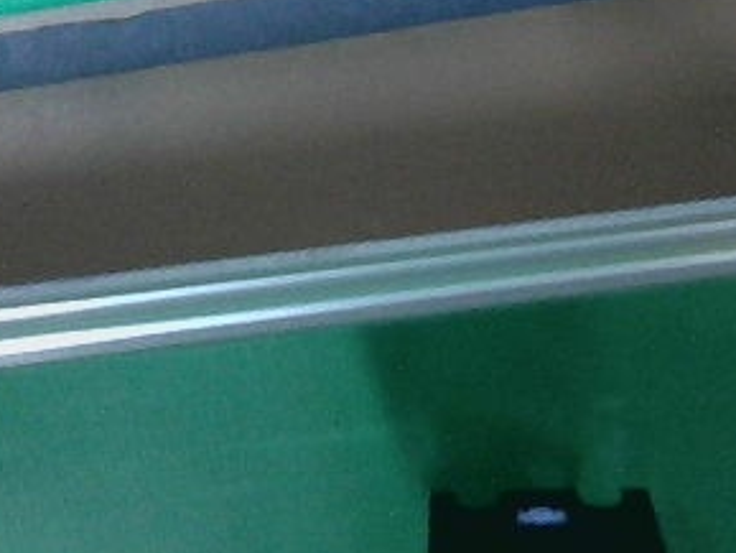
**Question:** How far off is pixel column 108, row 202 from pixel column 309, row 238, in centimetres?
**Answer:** ~3.7 cm

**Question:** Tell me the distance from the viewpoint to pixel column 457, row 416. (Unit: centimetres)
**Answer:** ~16.0 cm

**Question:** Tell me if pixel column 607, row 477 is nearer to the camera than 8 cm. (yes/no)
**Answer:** no

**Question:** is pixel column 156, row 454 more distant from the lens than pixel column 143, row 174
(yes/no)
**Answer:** no

